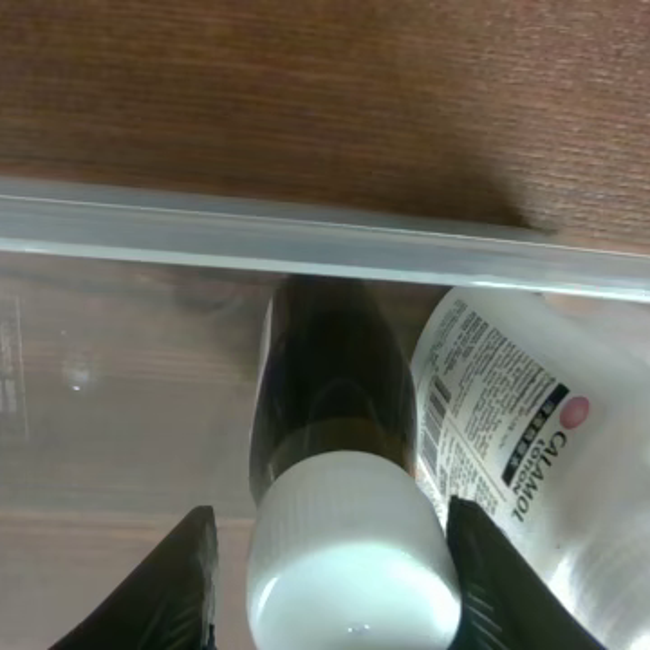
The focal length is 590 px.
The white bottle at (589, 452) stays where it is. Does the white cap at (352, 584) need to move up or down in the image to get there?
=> Up
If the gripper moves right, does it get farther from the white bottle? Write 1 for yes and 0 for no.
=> 0
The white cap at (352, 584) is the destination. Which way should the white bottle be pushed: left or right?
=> Left
